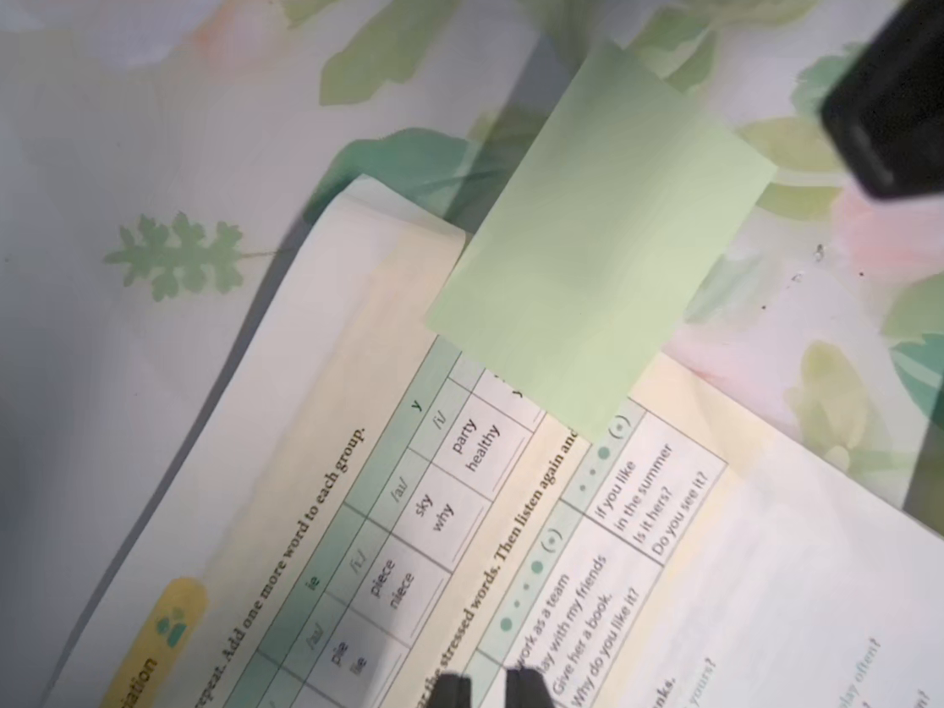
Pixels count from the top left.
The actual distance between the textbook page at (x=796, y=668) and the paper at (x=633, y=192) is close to 12.1 centimeters.
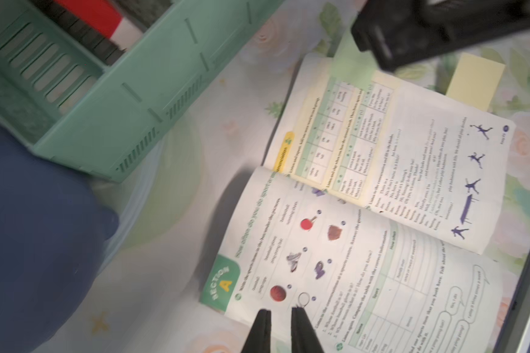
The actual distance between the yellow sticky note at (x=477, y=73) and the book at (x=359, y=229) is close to 24.0 centimeters.
